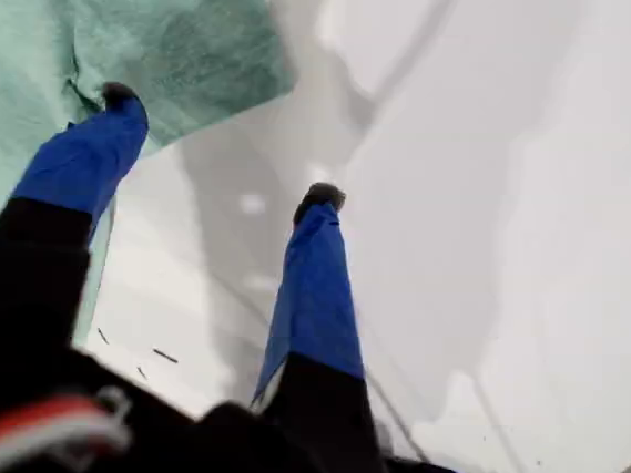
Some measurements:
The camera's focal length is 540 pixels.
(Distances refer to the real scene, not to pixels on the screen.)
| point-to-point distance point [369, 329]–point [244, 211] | 86 millimetres. |
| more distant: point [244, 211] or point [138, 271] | Point [138, 271]. |
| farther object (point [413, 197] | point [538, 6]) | Point [413, 197]. |
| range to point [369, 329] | 272 millimetres. |
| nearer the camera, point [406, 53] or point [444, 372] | Point [406, 53]. |
